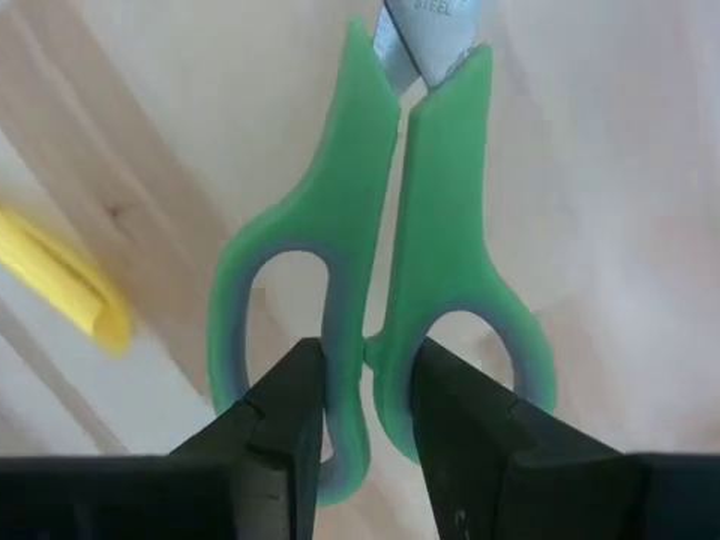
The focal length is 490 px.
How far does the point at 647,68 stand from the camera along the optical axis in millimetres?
144

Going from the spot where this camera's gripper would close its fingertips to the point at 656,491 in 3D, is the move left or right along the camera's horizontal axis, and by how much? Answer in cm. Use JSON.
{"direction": "right", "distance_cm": 2.2}

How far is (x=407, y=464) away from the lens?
0.18 m

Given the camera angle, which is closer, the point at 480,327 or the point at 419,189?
the point at 419,189

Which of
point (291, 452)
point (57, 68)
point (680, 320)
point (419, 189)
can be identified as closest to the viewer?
point (291, 452)

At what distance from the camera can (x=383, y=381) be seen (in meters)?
0.10

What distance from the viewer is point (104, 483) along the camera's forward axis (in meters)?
0.03

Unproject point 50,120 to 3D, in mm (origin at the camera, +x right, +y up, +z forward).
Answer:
(-87, 42, 130)

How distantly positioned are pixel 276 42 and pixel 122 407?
12.9 centimetres

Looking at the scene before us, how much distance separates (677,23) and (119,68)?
152mm

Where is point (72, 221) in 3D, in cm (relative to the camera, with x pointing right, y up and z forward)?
(-8.7, 1.5, 14.0)

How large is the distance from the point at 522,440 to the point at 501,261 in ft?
0.33

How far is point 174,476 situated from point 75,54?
13.3cm

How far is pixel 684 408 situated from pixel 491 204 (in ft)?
0.36

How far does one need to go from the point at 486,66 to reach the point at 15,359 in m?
0.17

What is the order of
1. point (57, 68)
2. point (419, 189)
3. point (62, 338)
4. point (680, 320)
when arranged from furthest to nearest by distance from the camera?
point (680, 320) > point (62, 338) > point (57, 68) > point (419, 189)

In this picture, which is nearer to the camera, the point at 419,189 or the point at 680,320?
the point at 419,189

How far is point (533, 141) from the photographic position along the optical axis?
147 mm

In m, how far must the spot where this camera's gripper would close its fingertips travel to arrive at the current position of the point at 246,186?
0.06

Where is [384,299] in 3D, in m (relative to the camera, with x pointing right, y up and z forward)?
(0.007, -0.009, 0.154)

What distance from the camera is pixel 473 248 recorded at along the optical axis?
0.311 ft

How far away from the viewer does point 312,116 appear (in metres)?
0.14

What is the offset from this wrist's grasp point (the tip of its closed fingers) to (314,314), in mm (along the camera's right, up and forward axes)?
(-15, 5, 49)

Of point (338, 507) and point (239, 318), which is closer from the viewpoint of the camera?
point (239, 318)

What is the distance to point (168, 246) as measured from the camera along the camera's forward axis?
0.15 m

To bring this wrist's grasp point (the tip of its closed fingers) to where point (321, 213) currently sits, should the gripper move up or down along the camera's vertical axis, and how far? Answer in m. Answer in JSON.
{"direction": "up", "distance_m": 0.029}

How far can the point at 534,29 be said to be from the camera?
136mm
